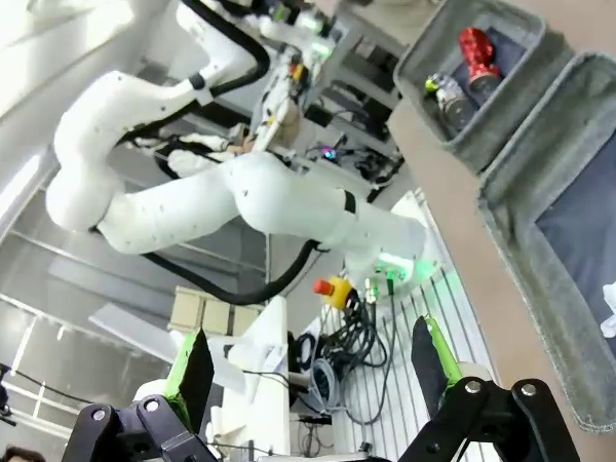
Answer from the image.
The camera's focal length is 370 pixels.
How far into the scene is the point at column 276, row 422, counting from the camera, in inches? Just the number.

30.6

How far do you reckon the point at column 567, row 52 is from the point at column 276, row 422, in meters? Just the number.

0.866

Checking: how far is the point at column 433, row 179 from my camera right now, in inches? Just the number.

22.4

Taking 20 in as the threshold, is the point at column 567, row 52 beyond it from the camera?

No.

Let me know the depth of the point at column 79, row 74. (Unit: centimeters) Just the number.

292.0

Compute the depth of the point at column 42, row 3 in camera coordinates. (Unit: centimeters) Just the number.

166.9

